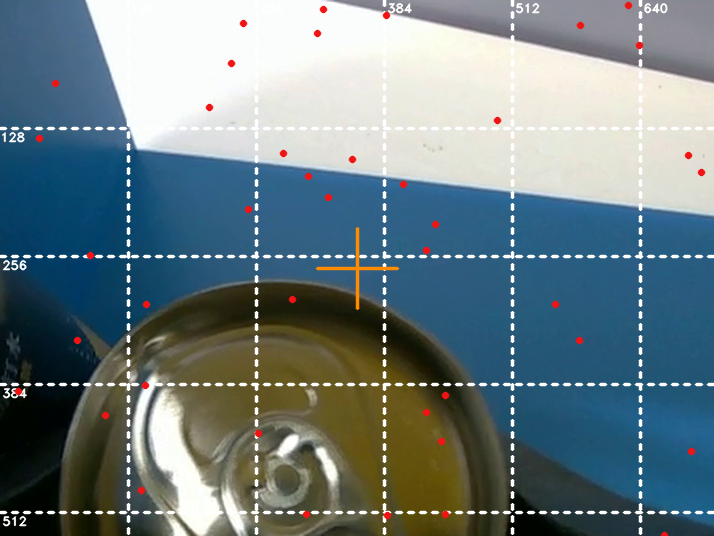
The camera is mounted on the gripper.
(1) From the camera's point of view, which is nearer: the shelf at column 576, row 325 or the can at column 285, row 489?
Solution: the can
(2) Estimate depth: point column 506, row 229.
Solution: around 28.2 cm
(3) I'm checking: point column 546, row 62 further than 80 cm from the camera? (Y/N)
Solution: N
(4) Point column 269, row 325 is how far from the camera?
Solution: around 8.3 cm
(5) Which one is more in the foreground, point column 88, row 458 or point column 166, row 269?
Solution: point column 88, row 458
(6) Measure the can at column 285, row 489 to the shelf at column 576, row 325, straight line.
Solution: around 21.2 cm
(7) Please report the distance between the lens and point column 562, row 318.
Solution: around 25.9 cm
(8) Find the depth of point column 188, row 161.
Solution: around 28.9 cm
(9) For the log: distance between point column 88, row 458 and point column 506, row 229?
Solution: around 23.5 cm
